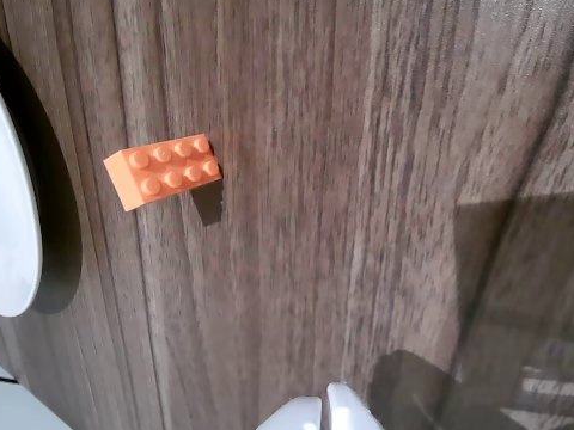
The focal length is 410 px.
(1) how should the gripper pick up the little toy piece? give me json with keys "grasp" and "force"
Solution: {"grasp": "pinch it across its two long sides", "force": "light but firm"}
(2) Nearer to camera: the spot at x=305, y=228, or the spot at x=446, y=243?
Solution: The spot at x=446, y=243
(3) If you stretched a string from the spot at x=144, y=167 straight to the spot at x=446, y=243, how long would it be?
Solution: 86 mm
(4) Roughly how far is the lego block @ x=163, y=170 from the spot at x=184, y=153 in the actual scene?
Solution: 11 mm
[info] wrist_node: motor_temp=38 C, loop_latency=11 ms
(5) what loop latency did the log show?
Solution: the loop latency was 11 ms.
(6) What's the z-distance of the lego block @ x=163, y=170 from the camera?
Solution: 126 mm
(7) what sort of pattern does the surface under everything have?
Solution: streaky wood grain
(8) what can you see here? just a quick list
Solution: orange lego brick, edge of a white round object, gripper tips, wood-look surface
